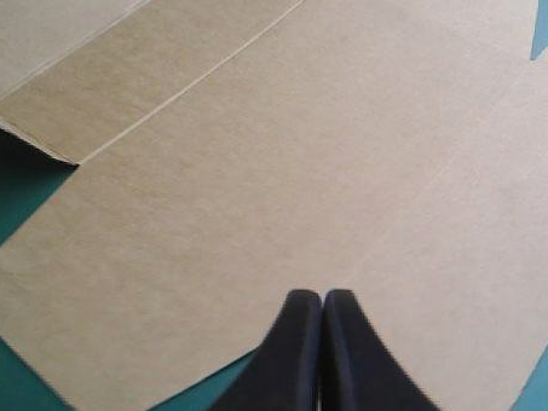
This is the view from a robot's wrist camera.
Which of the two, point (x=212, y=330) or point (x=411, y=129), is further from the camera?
point (x=411, y=129)
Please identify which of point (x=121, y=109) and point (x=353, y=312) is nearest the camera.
point (x=353, y=312)
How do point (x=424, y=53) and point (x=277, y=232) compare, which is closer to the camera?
point (x=277, y=232)
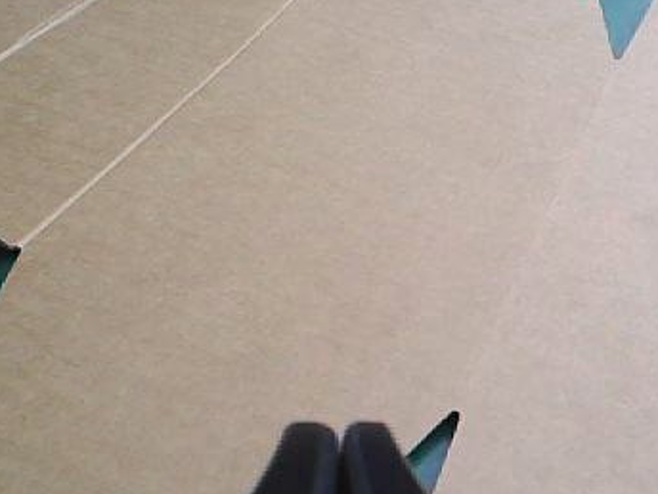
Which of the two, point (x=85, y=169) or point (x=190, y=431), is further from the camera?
point (x=85, y=169)
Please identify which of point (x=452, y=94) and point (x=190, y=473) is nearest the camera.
point (x=190, y=473)
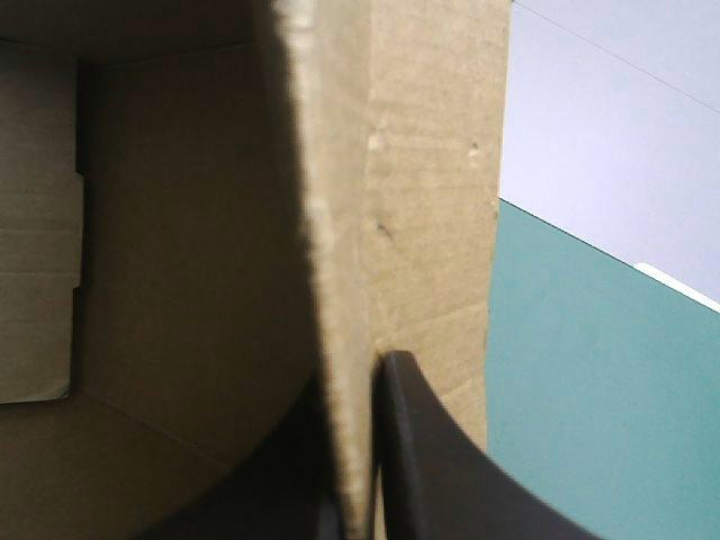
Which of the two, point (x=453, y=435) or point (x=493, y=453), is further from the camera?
point (x=493, y=453)
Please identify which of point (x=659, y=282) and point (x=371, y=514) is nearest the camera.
point (x=371, y=514)
